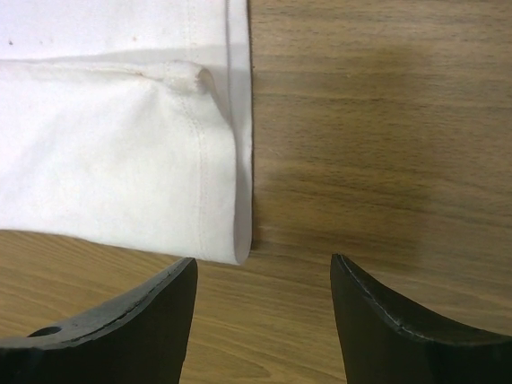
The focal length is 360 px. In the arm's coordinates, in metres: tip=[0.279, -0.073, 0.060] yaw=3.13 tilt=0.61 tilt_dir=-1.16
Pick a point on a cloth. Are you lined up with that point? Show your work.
Cloth: at (118, 129)
Spot straight below the gripper: (284, 234)
Offset right in the picture ≈ -0.084 m
Offset up in the picture ≈ 0.052 m
Picture right, in the arm's axes = (cos(yaw), sin(yaw)) = (cos(3.13), sin(3.13)) = (-1.000, 0.012)
Picture up, in the arm's axes = (-sin(yaw), cos(yaw)) = (-0.012, -1.000)
Move = offset right × picture right + offset up × picture up = -0.084 × (-1.000, 0.012) + 0.052 × (-0.012, -1.000) = (0.083, -0.053) m
Goal = tip + move = (0.279, -0.073) + (0.083, -0.053) = (0.362, -0.126) m
Length of the move = √(0.083² + (-0.053)²) = 0.098 m
Lined up (within 0.02 m)? 0.098 ≥ 0.02, so no
